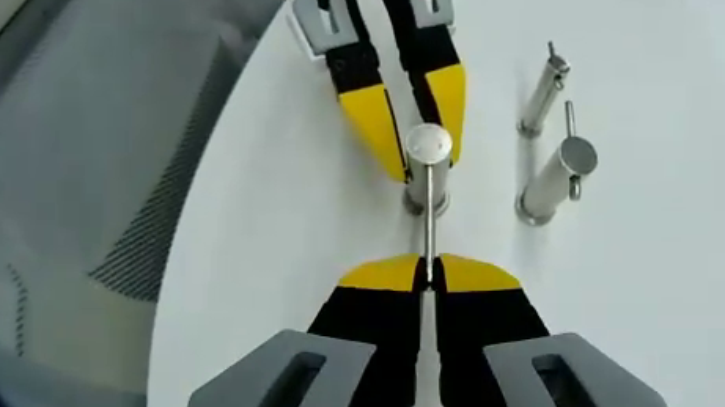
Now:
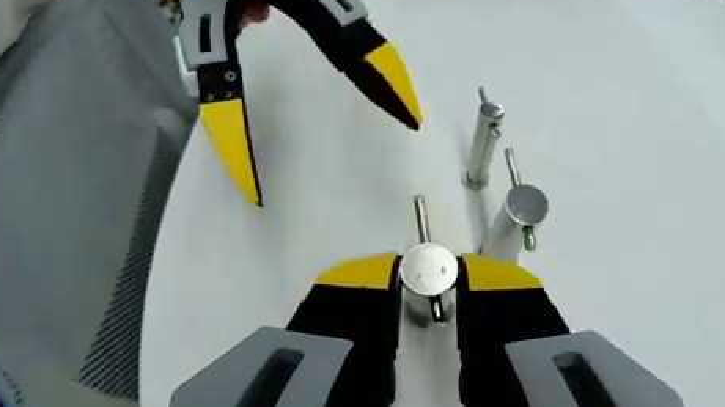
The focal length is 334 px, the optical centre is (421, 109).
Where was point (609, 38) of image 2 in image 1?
[674, 24]
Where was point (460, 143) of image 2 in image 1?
[520, 93]
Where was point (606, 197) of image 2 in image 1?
[645, 174]
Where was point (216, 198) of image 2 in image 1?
[274, 110]
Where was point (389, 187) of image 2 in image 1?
hidden
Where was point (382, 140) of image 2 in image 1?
hidden
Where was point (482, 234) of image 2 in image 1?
[526, 182]
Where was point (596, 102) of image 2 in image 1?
[653, 82]
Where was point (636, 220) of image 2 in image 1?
[668, 204]
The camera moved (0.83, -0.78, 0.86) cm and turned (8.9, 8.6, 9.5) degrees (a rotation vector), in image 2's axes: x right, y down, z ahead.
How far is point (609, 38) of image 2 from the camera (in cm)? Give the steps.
Same point in image 1: (674, 24)
Lens distortion: too large to triangulate
Depth by eye ≈ 36.1 cm
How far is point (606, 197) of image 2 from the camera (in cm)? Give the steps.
Same point in image 1: (645, 174)
Lens distortion: too large to triangulate
Depth by eye ≈ 20.3 cm
